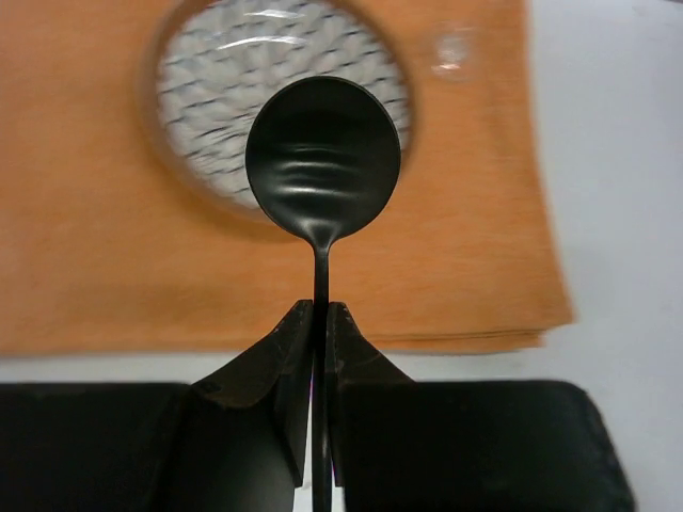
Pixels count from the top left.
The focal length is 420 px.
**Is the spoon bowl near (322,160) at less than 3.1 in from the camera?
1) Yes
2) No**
2

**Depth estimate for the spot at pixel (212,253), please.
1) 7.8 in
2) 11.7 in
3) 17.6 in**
2

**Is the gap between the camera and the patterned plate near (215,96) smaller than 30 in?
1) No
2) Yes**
2

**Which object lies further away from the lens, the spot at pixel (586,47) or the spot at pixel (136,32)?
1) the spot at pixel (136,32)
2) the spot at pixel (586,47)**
2

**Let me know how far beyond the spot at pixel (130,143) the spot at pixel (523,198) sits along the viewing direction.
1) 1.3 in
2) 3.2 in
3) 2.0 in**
2

